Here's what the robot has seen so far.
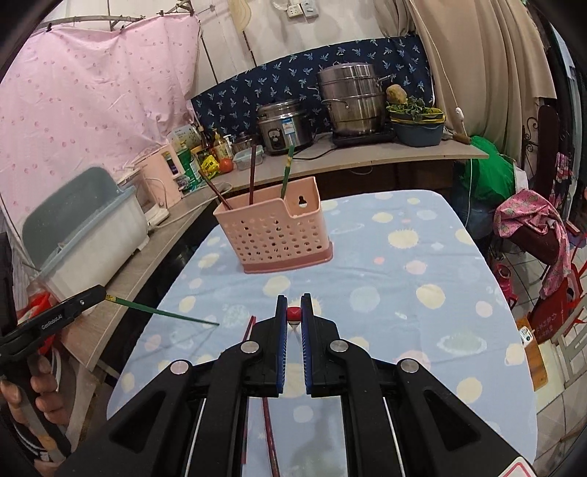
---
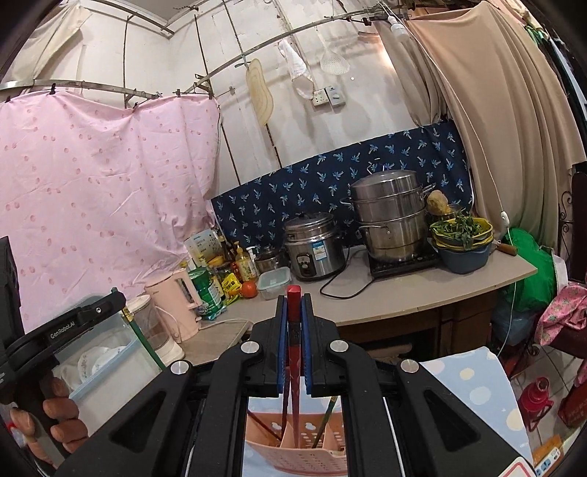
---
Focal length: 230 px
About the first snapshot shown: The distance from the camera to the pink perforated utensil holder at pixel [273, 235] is 39 cm.
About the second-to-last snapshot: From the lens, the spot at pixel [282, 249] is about 41 cm away.
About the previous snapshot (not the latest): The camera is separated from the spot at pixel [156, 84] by 83 cm.
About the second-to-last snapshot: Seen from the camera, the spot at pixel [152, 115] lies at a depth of 89 cm.
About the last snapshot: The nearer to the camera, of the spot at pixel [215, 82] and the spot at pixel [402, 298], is the spot at pixel [402, 298].
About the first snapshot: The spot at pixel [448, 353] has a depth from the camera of 21 cm.
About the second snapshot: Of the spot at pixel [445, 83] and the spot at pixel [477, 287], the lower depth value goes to the spot at pixel [477, 287].
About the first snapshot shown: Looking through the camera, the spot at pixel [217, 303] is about 41 cm away.
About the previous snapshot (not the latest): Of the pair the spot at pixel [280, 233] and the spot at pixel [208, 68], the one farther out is the spot at pixel [208, 68].
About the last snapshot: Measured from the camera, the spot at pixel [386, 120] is 102 cm away.
